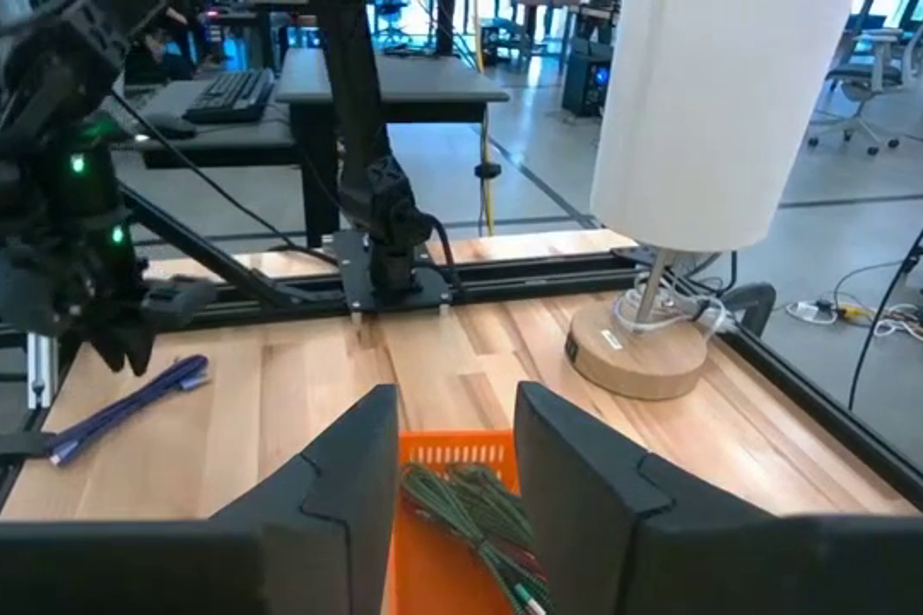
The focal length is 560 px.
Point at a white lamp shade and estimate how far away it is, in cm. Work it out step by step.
Pixel: (722, 60)
Edges: (610, 100), (802, 131)
Size in the image = √((802 − 610)² + (131 − 100)²) = 194 px
Actual size ≈ 14.7 cm
Depth = focal length × actual size ÷ size in the image = 560 × 14.7 ÷ 194 = 42.4 cm
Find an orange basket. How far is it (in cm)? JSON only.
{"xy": [440, 578], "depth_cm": 38.4}
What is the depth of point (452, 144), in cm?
410.9
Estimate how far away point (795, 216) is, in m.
3.205
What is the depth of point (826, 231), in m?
3.022
